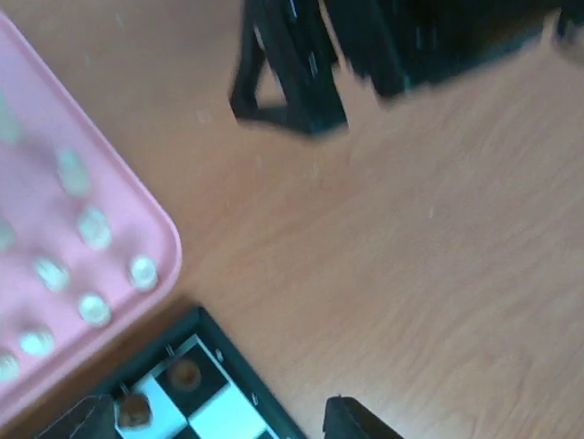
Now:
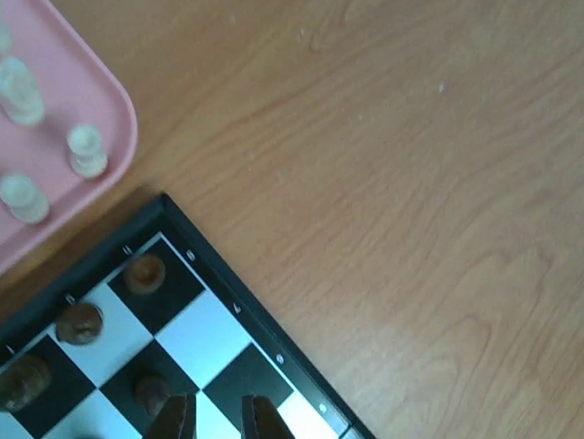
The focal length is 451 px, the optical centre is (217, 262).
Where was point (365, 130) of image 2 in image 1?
[366, 249]
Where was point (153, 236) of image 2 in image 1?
[190, 337]
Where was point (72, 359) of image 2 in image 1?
[124, 438]
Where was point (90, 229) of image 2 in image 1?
[140, 329]
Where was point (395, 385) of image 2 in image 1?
out of view
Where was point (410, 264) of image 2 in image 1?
[403, 363]
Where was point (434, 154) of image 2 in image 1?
[425, 269]
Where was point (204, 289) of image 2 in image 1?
[228, 382]
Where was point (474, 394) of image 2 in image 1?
out of view
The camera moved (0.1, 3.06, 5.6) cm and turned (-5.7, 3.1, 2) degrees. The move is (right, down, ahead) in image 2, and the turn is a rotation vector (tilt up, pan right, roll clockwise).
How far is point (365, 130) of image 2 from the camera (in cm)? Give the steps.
Match in image 1: (366, 249)
Lens distortion: small
Without the rotation = (366, 249) rotated by (5.7, -3.1, -2) degrees = (339, 200)
Disparity in y = 200 − 130 = 70 px
Pixels from centre = 200 − 262 = -62 px
Depth = (focal length × move down − pixels from centre × move ahead) / disparity = (451 × 3.06 − (-62) × 5.6) / 70 = (1380.06 − (-347.2)) / 70 = 1727.26 / 70 = 24.7 cm
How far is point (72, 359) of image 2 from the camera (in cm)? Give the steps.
Match in image 1: (124, 438)
Lens distortion: small
Without the rotation = (124, 438) rotated by (5.7, -3.1, -2) degrees = (107, 393)
Disparity in x = 107 − 72 = 35 px
Pixels from centre = 107 − 217 = -110 px
Depth = (focal length × move right − pixels from centre × move ahead) / disparity = (451 × 0.1 − (-110) × 5.6) / 35 = (45.1 − (-616)) / 35 = 661.1 / 35 = 18.9 cm
